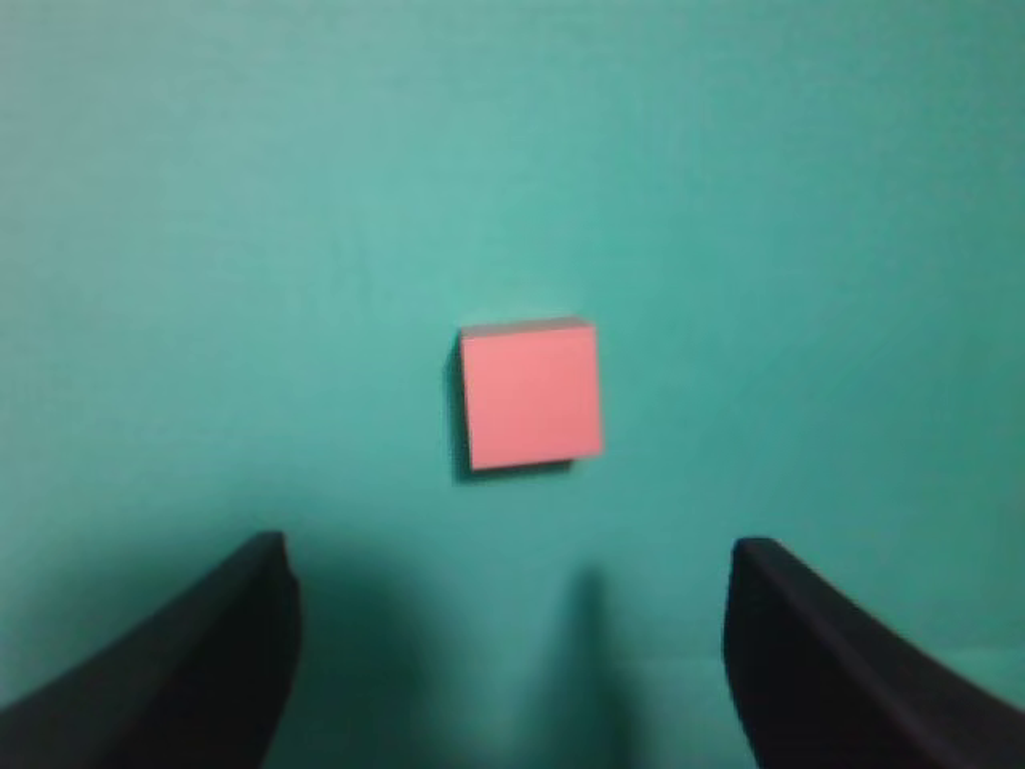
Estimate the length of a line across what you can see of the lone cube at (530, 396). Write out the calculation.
Actual size ~ 3.3 cm
Edges: (459, 400), (599, 393)
Size in pixels = sqrt((599 - 459)**2 + (400 - 393)**2) = 140 px
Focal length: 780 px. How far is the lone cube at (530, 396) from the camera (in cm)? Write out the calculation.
Distance from the camera = focal length * actual size / size in pixels = 780 * 3.3 / 140 = 18.4 cm
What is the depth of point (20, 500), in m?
0.202
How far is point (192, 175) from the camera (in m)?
0.198
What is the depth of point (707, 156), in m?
0.209
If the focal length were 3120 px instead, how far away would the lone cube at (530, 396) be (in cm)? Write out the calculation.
Distance from the camera = focal length * actual size / size in pixels = 3120 * 3.3 / 140 = 73.5 cm
